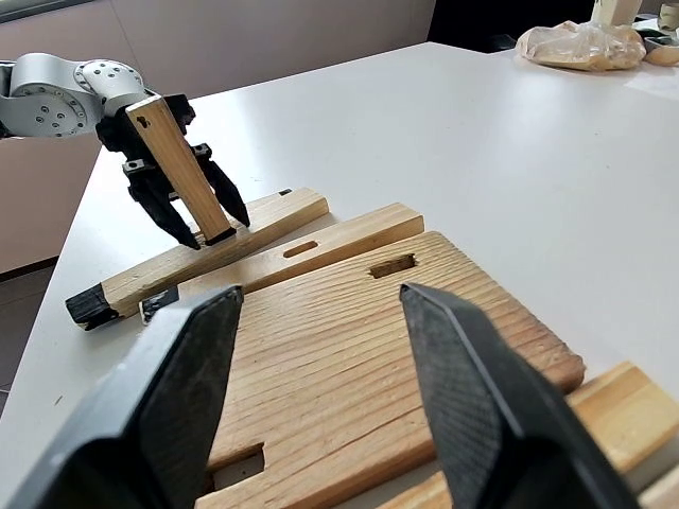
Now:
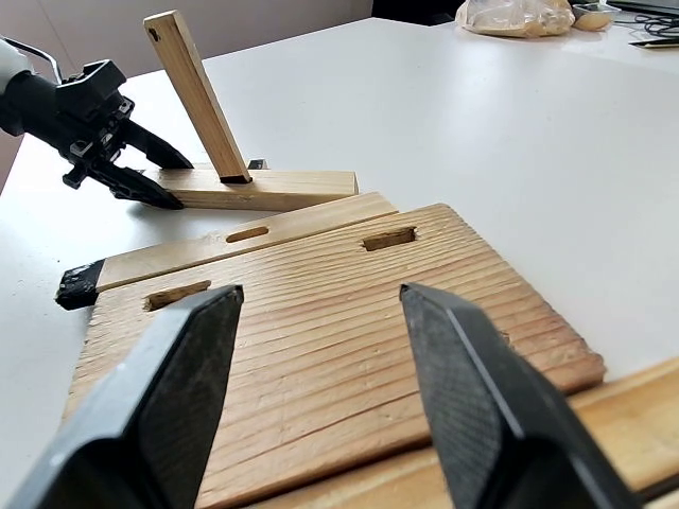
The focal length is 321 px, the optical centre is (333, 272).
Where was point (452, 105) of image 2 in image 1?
[503, 139]
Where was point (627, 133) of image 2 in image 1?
out of view
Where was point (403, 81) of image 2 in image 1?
[455, 111]
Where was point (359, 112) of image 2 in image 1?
[406, 142]
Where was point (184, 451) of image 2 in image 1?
on the gripper
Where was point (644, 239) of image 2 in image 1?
out of view
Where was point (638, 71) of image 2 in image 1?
out of view
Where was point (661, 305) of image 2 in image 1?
out of view
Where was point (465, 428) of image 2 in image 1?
on the gripper
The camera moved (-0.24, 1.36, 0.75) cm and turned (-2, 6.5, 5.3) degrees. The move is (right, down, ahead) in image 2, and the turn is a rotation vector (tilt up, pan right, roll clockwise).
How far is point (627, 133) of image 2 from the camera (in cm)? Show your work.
In image 1: out of view, so can't triangulate
Estimated depth: about 29.5 cm
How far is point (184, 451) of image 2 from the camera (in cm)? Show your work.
In image 1: it moves with the camera, so can't triangulate
Estimated depth: about 6.6 cm
